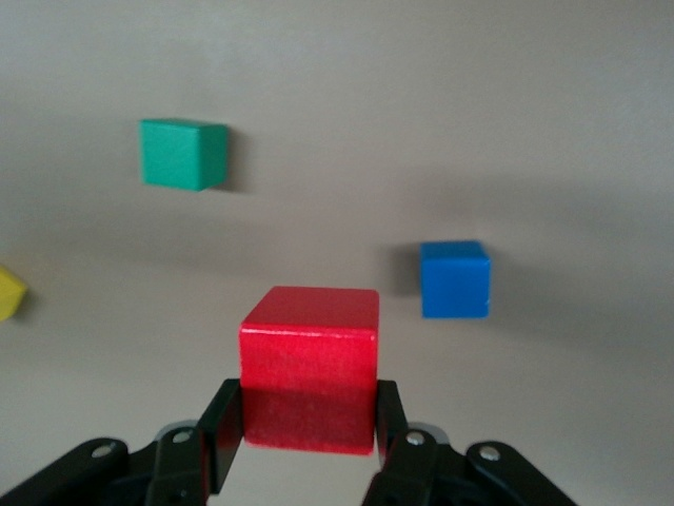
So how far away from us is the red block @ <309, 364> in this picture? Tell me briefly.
The depth of the red block @ <309, 364> is 0.147 m.

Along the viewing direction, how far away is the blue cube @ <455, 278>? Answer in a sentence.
Looking through the camera, the blue cube @ <455, 278> is about 0.308 m away.

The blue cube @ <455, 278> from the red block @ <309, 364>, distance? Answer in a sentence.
The segment joining the blue cube @ <455, 278> and the red block @ <309, 364> has a length of 0.190 m.

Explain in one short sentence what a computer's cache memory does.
It keeps frequently used data close to the processor so it can be accessed quickly.

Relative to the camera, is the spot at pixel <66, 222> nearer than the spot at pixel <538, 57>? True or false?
False

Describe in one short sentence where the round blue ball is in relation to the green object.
The blue object is a cube, not a ball, and it is to the right of and lower than the green one.

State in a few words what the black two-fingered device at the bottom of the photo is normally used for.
Gripping and picking up objects

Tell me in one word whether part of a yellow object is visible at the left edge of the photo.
Yes

